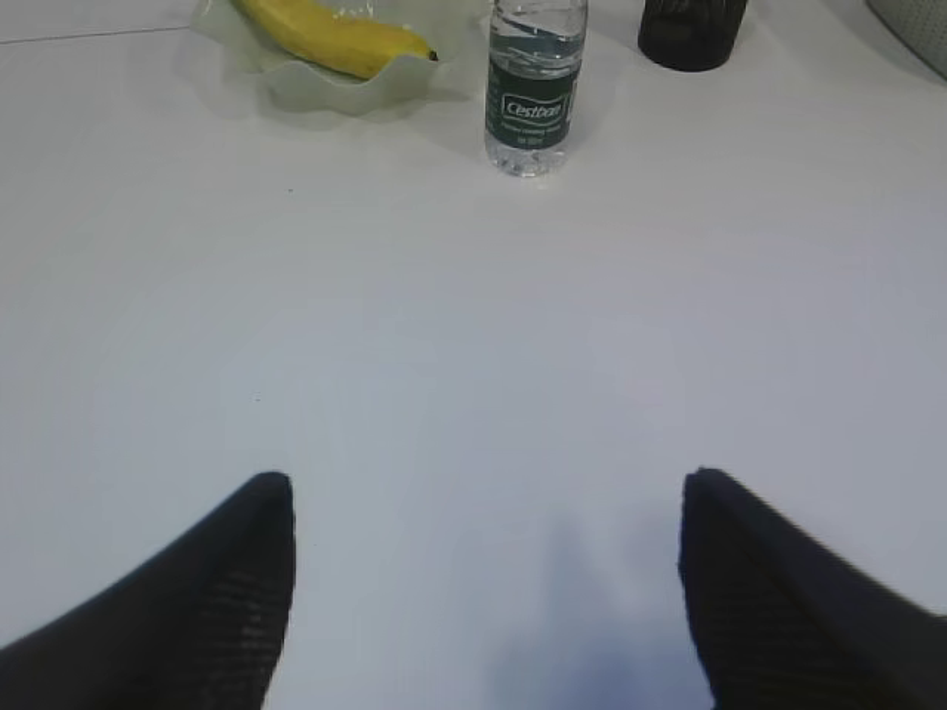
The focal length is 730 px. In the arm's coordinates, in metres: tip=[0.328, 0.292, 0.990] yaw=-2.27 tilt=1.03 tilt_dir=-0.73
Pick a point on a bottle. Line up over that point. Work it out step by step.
Bottle: pixel (537, 36)
Spot straight below the gripper: below the image
Gap right in the image ≈ 0.039 m
Gap up in the image ≈ 0.356 m
Image right, in the arm's axes = (cos(yaw), sin(yaw)) = (cos(-2.27), sin(-2.27)) = (-0.644, -0.765)
Image up, in the arm's axes = (-sin(yaw), cos(yaw)) = (0.765, -0.644)
Move = gap right * image right + gap up * image up = 0.039 * (-0.644, -0.765) + 0.356 * (0.765, -0.644) = (0.247, -0.259) m
Target = tip + move = (0.328, 0.292) + (0.247, -0.259) = (0.575, 0.033) m
Distance to move = sqrt(0.247^2 + (-0.259)^2) = 0.358 m
Lined up before moving (within 0.02 m)? 0.358 >= 0.02, so no
